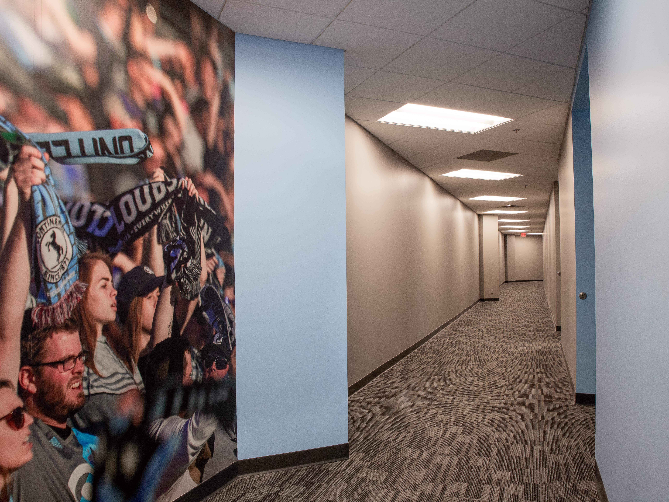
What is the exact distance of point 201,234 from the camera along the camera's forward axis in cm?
231

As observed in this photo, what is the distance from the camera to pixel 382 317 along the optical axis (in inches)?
189

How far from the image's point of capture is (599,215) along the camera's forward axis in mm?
2216

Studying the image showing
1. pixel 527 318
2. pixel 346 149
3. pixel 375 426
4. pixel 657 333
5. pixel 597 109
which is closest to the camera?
pixel 657 333

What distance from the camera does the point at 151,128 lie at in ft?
6.52

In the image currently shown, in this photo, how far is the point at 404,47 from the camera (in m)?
2.79

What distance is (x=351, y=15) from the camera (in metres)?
2.44

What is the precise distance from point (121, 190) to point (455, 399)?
335cm

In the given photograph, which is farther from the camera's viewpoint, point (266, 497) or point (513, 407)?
point (513, 407)

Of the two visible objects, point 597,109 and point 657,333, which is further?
point 597,109

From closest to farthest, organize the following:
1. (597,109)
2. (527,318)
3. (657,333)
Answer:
(657,333) < (597,109) < (527,318)

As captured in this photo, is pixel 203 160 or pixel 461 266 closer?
pixel 203 160

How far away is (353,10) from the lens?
2.38 m

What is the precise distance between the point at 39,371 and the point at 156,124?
3.82 ft

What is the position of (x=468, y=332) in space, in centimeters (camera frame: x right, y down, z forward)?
(234, 142, 746)

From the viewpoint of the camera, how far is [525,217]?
13650 mm

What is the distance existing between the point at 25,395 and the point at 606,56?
2703 mm

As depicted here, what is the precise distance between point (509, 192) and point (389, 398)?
20.3 feet

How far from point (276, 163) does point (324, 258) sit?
2.23 feet

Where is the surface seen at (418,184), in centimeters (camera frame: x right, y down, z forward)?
(129, -101, 653)

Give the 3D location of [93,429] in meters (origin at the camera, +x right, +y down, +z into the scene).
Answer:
(-0.96, 0.71, 1.68)

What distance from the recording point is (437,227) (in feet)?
25.1

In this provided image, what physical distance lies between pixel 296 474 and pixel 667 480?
196 cm
